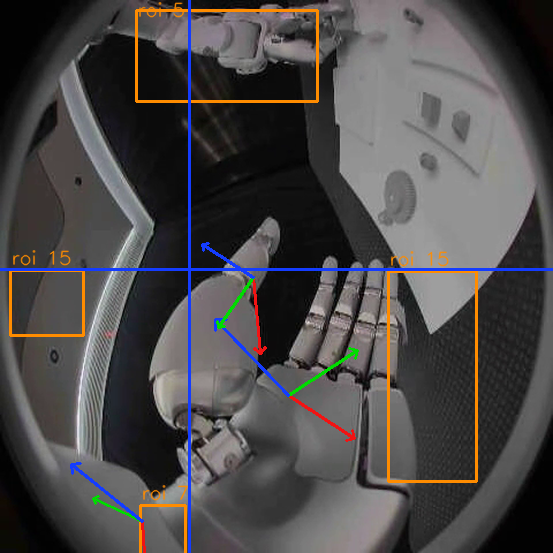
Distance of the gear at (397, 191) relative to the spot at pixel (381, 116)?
8.6 centimeters
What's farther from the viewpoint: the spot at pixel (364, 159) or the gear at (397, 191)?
the spot at pixel (364, 159)
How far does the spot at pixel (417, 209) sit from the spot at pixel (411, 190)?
1.9 centimeters
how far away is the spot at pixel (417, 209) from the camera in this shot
13.9 centimeters
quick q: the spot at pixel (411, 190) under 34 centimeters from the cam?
yep
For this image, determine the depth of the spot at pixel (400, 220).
15.9 centimeters
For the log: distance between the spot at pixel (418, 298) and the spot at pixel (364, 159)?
19.2 centimeters
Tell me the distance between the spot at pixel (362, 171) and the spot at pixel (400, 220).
11.9 centimeters
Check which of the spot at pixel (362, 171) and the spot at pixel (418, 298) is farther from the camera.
the spot at pixel (362, 171)
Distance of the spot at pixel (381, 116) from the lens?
14.1 centimeters
